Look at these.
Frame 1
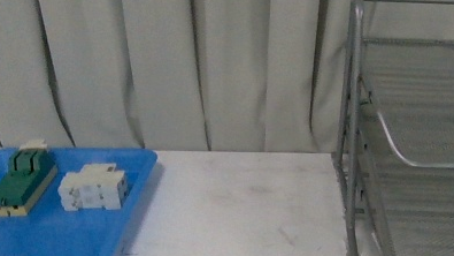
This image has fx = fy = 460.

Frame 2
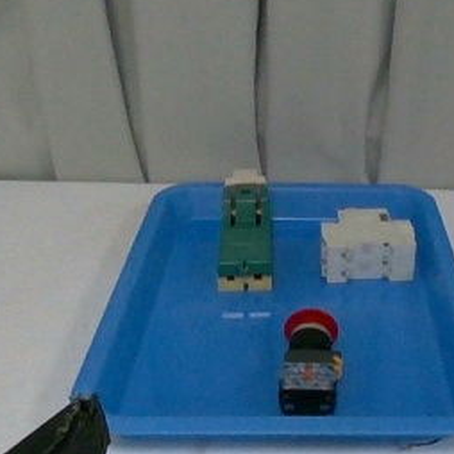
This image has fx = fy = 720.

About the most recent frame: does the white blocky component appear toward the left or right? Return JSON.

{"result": "right"}

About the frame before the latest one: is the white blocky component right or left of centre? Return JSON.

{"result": "left"}

